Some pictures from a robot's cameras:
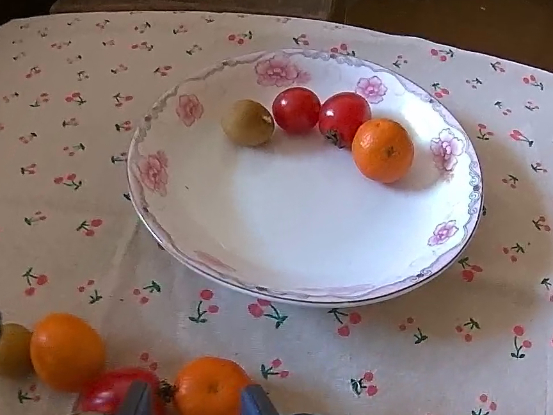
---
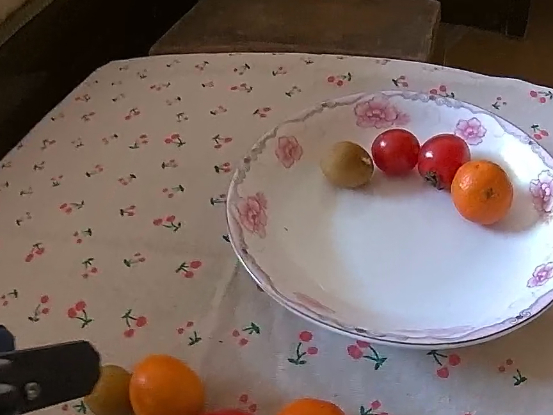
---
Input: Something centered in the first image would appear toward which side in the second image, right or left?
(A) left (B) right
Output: (B) right
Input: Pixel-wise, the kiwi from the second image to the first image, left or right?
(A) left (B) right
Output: (A) left
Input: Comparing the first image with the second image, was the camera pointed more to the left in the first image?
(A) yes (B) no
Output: (B) no
